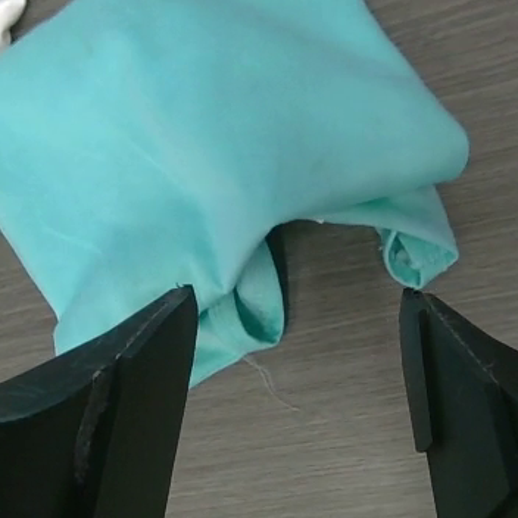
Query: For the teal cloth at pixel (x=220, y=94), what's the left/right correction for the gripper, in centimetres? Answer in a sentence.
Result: Seen from the wrist camera, the teal cloth at pixel (x=220, y=94) is offset from the fingertips by 3.5 centimetres to the left.
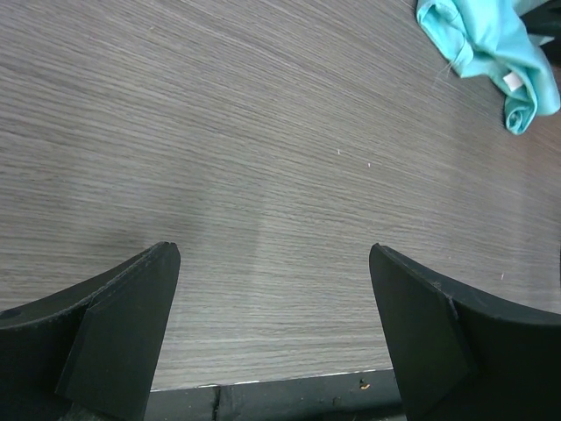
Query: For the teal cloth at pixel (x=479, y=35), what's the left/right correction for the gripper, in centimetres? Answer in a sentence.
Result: Seen from the wrist camera, the teal cloth at pixel (x=479, y=35) is offset from the fingertips by 20.5 centimetres to the right.
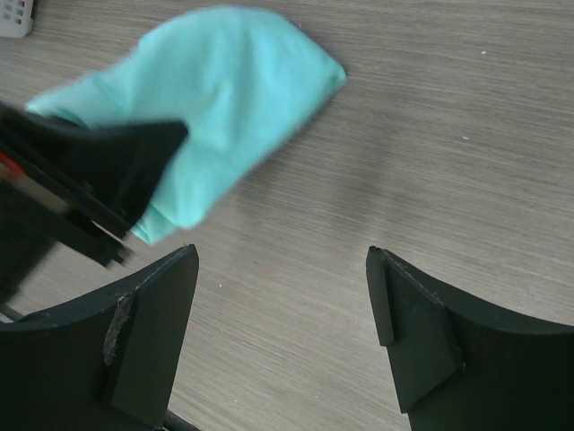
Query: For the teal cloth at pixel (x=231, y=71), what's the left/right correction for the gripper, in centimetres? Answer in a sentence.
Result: Seen from the wrist camera, the teal cloth at pixel (x=231, y=71) is offset from the fingertips by 3.9 centimetres to the left.
